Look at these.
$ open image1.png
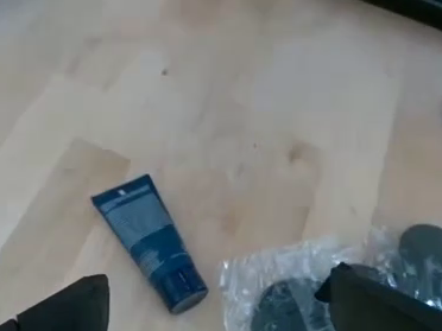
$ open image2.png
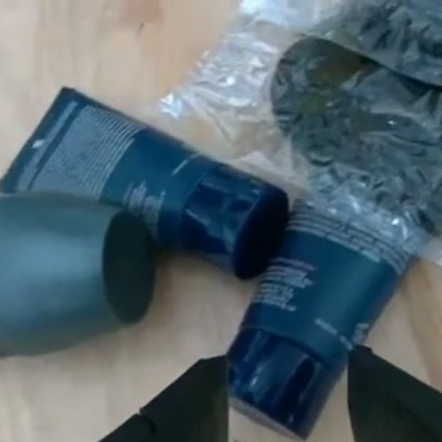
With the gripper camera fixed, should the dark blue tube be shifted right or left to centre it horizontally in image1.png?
right
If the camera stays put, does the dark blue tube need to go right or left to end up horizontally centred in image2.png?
left
